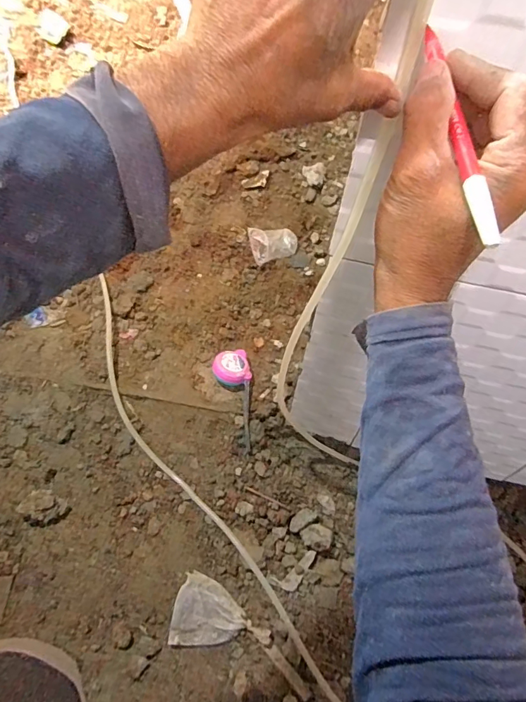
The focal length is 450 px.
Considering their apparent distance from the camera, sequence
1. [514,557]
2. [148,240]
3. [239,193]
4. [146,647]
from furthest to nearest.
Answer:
1. [239,193]
2. [514,557]
3. [146,647]
4. [148,240]

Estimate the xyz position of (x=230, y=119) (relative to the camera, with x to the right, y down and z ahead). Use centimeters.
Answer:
(-1.7, -12.0, 23.2)

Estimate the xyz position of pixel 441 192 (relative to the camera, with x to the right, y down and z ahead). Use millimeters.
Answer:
(98, -87, 245)

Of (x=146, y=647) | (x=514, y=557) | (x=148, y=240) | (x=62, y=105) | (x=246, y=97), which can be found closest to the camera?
(x=62, y=105)

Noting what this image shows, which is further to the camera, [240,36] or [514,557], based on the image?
[514,557]

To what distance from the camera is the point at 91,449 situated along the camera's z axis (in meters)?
0.77

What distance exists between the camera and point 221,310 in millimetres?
911

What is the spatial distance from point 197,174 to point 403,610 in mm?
1006

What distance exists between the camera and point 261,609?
662mm

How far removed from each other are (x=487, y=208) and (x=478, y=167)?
26 mm

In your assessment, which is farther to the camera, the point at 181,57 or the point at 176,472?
the point at 176,472

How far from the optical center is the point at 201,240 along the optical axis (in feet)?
3.30

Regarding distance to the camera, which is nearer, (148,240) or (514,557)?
(148,240)

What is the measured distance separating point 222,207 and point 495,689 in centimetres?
97.3

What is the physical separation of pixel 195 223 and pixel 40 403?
503 millimetres

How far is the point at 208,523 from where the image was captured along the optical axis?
717mm

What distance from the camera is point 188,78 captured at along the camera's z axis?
222 millimetres

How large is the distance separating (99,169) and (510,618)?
0.32m

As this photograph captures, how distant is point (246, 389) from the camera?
793 mm

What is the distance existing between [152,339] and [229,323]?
15.4cm

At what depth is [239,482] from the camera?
2.438ft

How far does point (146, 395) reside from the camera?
0.80 m

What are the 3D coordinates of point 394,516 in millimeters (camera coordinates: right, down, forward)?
(82, 103, 277)
